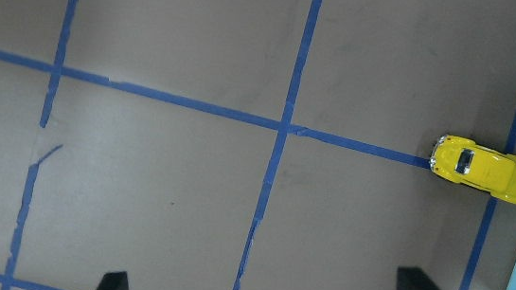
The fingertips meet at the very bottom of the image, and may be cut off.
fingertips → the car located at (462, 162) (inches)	14
